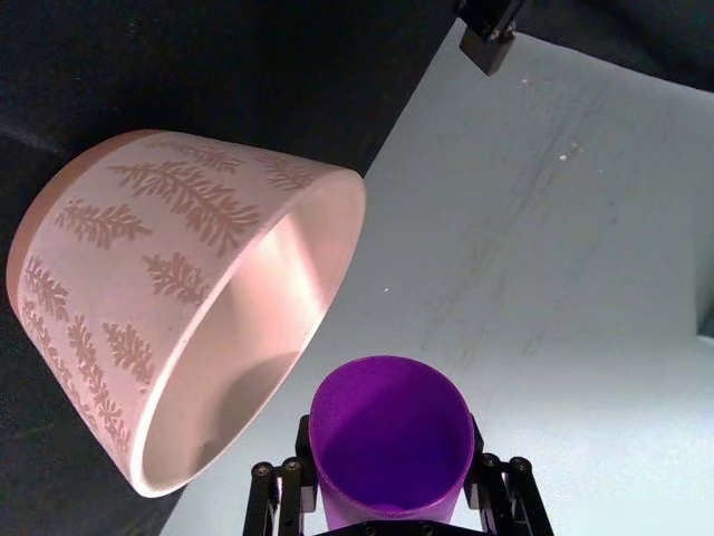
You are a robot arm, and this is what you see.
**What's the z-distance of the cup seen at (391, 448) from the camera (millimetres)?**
166 mm.

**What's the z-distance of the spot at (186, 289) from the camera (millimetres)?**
108 mm.

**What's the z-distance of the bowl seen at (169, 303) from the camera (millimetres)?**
108 mm.

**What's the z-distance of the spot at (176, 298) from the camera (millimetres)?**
108 mm.

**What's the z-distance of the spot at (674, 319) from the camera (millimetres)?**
659 mm.

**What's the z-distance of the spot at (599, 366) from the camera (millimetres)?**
669 mm.

